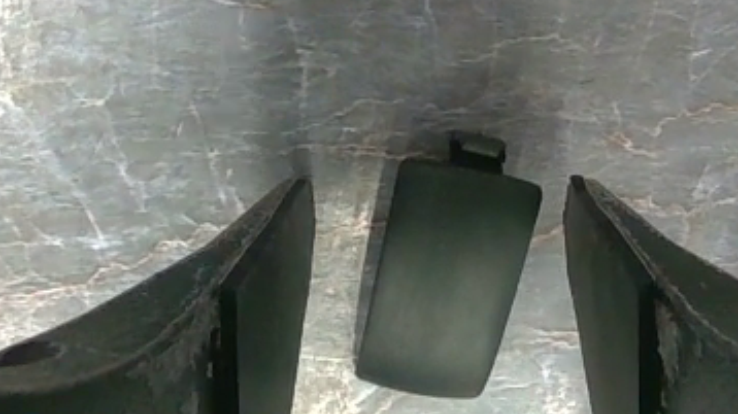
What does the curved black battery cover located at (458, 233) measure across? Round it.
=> 3 centimeters
